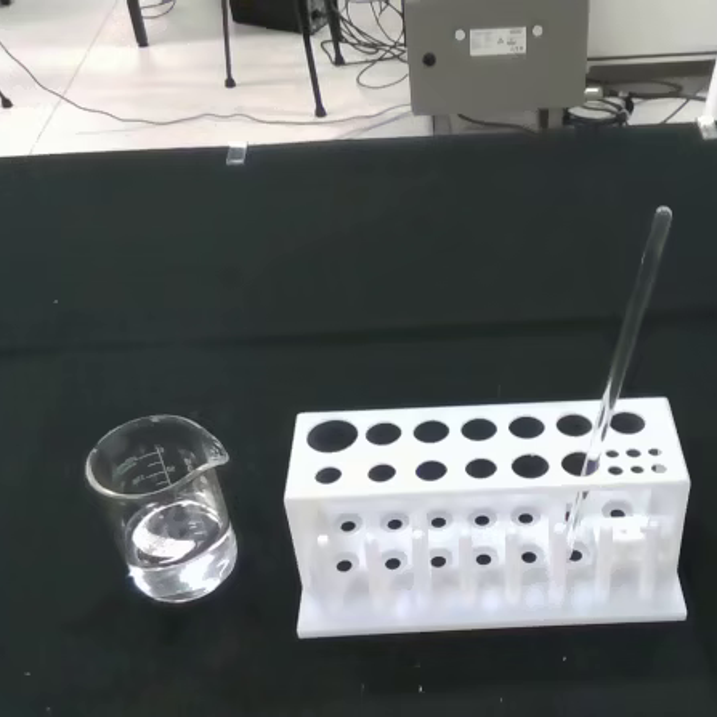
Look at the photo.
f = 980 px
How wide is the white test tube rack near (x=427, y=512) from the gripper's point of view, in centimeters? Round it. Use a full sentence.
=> The breadth of the white test tube rack near (x=427, y=512) is about 13 cm.
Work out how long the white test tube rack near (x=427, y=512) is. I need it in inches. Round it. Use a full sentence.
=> The object referred to as the white test tube rack near (x=427, y=512) is roughly 9 in long.
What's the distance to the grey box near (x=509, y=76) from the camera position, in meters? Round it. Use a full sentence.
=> The depth of the grey box near (x=509, y=76) is 2.44 m.
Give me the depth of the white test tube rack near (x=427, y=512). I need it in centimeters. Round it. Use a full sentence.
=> The camera is separated from the white test tube rack near (x=427, y=512) by 56 cm.
